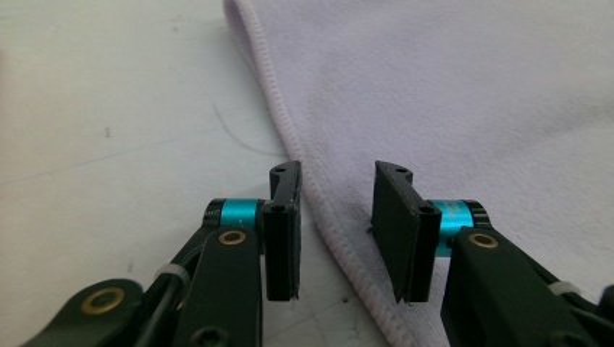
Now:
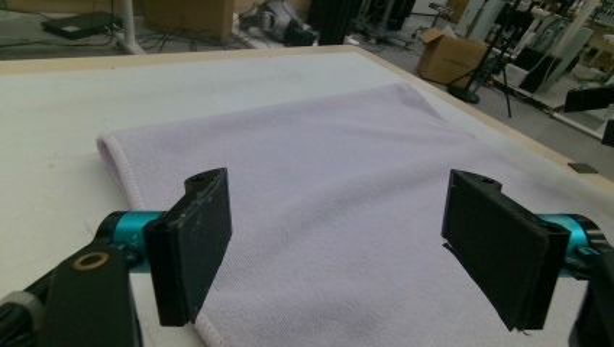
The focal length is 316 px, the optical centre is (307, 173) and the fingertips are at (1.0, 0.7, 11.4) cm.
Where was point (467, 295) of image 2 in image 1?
out of view
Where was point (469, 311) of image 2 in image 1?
out of view
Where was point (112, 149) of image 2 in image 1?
[243, 10]
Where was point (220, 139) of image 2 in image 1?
[374, 13]
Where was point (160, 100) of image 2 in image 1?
out of view
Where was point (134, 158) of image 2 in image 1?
[270, 26]
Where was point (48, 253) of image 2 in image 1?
[173, 136]
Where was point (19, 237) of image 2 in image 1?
[145, 111]
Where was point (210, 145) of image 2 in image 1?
[362, 20]
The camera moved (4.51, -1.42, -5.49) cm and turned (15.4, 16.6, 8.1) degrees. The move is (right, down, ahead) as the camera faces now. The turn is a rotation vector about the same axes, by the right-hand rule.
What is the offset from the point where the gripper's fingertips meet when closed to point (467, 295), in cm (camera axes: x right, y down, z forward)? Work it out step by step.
Match in image 1: out of view, so can't triangulate
Depth by eye ≈ 20.2 cm
Right of the camera = (x - centre x) · depth / focal length = (467 - 307) · 20.2 / 316 = 10.2 cm
Down from the camera = (y - centre y) · depth / focal length = (295 - 173) · 20.2 / 316 = 7.8 cm
From the fingertips = (right, down, depth) - fingertips = (10.2, 7.8, 20.2) - (1.0, 0.7, 11.4) = (9.2, 7.1, 8.8) cm
Would closing now pinch that exact spot? no
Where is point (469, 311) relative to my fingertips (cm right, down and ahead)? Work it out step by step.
Match in image 1: out of view, so can't triangulate
Depth by eye ≈ 19.3 cm
Right of the camera ≈ 10.1 cm
Down from the camera ≈ 8.6 cm
From the fingertips = (right, down, depth) - fingertips = (10.1, 8.6, 19.3) - (1.0, 0.7, 11.4) = (9.1, 7.9, 7.9) cm
Would closing now pinch that exact spot? no
